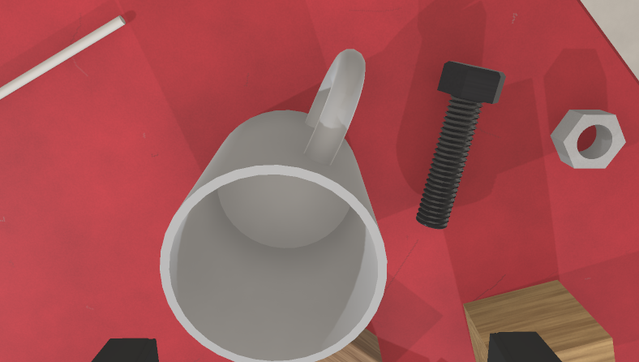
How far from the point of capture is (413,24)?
0.755ft

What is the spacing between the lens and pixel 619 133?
23.4cm

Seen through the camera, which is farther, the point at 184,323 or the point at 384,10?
the point at 384,10

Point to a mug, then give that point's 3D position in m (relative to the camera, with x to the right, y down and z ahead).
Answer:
[280, 236], at (-0.020, 0.028, 0.257)

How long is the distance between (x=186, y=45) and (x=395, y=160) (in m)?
0.11

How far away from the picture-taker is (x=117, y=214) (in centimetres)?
25.6

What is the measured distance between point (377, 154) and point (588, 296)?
0.14 m

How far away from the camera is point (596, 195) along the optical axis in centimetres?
25.8

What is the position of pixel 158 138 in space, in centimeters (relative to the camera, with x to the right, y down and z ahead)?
(-7.8, -2.1, 24.4)

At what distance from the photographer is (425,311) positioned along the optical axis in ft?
0.91

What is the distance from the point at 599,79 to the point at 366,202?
147mm

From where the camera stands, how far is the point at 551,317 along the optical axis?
24.6 cm

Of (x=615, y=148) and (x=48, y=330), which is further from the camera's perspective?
(x=48, y=330)

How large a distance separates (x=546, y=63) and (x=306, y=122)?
0.12m

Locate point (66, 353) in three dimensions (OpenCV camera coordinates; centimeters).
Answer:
(-14.0, 9.5, 28.0)

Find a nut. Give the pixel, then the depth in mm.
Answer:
(602, 143), 243 mm

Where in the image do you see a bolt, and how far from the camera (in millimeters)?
[456, 135], 229 millimeters

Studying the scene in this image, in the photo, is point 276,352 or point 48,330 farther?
point 48,330

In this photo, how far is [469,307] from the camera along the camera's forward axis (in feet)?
0.89

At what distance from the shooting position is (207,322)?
177 mm

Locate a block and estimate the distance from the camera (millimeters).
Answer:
[551, 324], 242 millimeters
